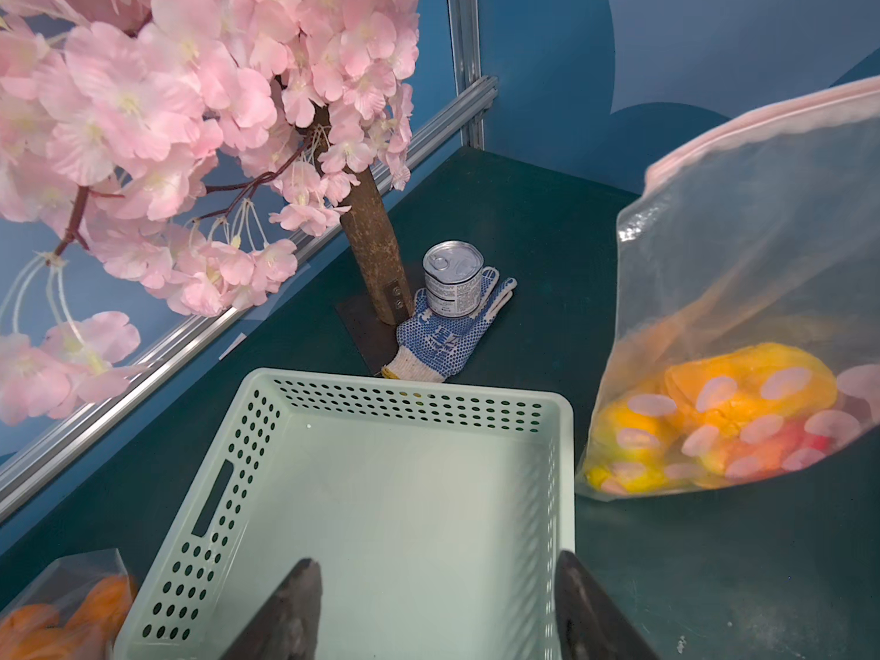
The gripper-frame move from the fingertips to the bag at pixel (x=788, y=232) is 6.0 in right, 2.0 in up and 4.2 in forward.
Relative to my fingers, the dotted glove at pixel (x=444, y=334) is on my right.
Measured left/right from the fingertips, the tin can at pixel (x=453, y=282) sits 0.9 in right.
Along the gripper's pointing direction, the dotted glove at pixel (x=444, y=334) lies ahead of the fingertips by 14.8 in.
